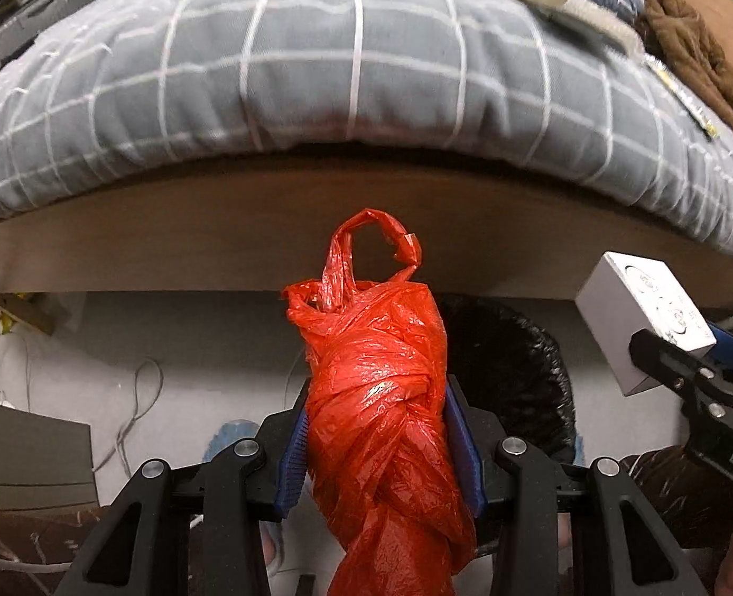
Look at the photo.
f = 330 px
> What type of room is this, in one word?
Bedroom
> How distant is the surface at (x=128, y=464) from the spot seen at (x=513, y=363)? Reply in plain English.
67.8 cm or so.
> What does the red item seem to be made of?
Thin plastic
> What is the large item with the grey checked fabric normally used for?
Sleeping or resting on
